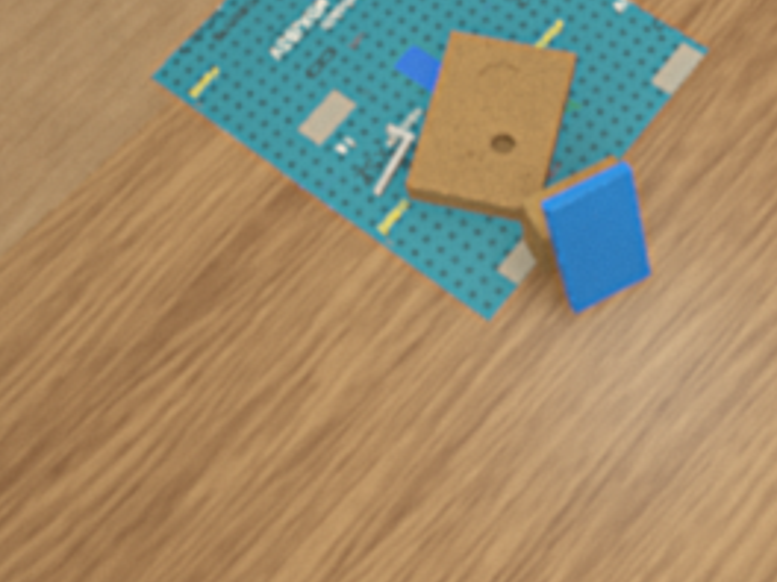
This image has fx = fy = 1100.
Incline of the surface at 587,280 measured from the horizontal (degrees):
67
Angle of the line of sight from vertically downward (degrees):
21
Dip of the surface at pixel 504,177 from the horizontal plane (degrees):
0
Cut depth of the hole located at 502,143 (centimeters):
1.2
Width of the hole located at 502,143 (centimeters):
1.9
